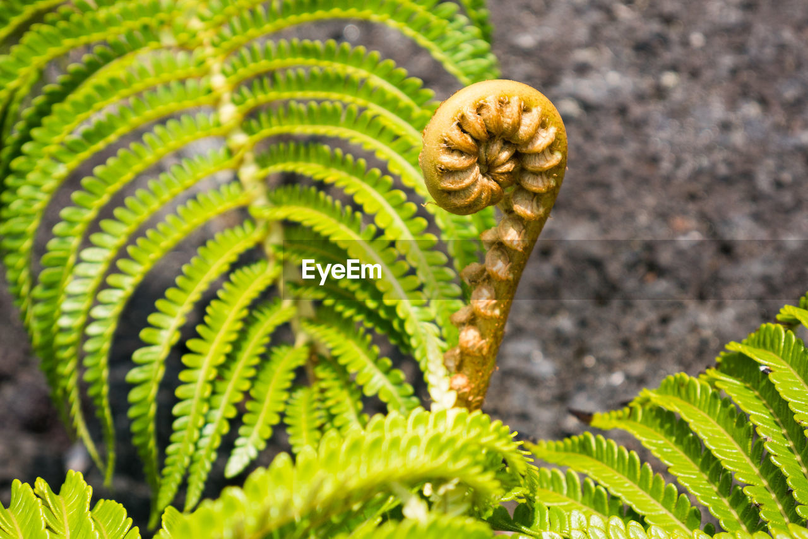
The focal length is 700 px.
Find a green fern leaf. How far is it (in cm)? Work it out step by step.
Location: (207, 368)
Edge pixels: (154, 515), (249, 266)
Apparent size = √((249 − 154)² + (515 − 266)²) = 267 px
Real size ≈ 10.0 cm
Depth = focal length × real size / apparent size = 700 × 10.0 / 267 = 26.2 cm
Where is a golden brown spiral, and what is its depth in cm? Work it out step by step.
Location: (485, 175)
Edge pixels: (473, 408), (504, 81)
Apparent size = √((504 − 473)² + (408 − 81)²) = 328 px
Real size ≈ 9.0 cm
Depth = focal length × real size / apparent size = 700 × 9.0 / 328 = 19.2 cm
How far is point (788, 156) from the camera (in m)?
0.345
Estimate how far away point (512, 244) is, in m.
0.198
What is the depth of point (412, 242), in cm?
25.9
